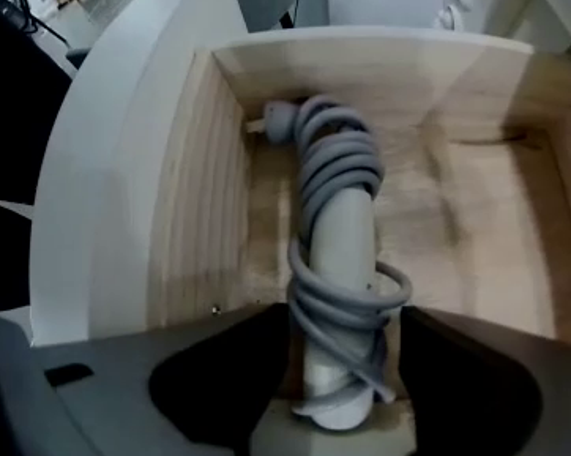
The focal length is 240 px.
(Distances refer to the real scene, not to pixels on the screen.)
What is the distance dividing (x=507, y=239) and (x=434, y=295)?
0.061 m

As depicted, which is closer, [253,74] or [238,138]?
[253,74]

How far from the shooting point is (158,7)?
75 mm

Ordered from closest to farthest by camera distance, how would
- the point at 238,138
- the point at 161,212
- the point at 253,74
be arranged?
the point at 161,212 → the point at 253,74 → the point at 238,138

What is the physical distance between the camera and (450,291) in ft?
0.379

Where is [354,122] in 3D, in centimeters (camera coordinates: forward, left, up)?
(9.7, -3.0, 4.8)

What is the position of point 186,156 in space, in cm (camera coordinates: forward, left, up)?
(9.4, 4.1, 2.8)

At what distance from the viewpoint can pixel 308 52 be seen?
9.4 centimetres

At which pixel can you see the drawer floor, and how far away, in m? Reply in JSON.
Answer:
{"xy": [492, 207], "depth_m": 0.114}

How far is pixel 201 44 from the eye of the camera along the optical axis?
0.321 ft

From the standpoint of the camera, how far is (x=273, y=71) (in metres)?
0.107

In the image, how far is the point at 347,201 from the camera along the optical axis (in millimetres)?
106

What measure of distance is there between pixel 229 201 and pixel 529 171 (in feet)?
0.654

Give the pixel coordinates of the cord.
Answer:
(333, 150)

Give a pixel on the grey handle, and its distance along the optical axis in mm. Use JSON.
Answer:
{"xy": [335, 251], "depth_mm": 97}

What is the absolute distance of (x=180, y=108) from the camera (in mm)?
93

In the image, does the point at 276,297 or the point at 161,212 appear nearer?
the point at 161,212

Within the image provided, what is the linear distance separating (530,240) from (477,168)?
61 millimetres

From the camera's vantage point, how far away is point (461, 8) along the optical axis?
13.5 centimetres

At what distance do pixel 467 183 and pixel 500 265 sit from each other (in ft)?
0.186
